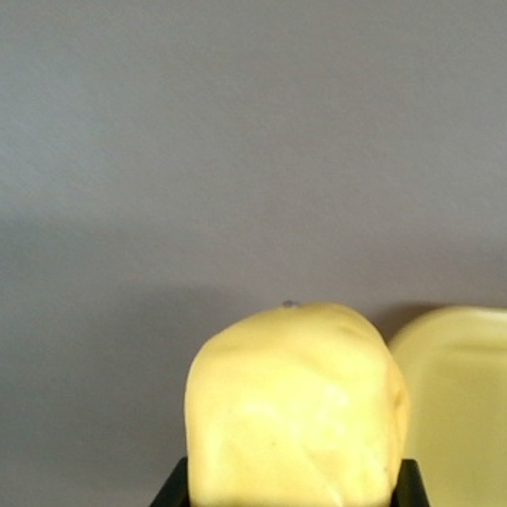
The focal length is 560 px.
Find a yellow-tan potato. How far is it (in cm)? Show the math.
Pixel: (295, 438)
Edges: (187, 471), (397, 471)
Apparent size = 397 - 187 = 210 px
Physical size ≈ 5.2 cm
Depth = focal length × physical size / apparent size = 560 × 5.2 / 210 = 13.9 cm
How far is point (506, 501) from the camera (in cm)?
26.7
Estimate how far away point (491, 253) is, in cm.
25.0
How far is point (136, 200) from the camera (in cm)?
24.5
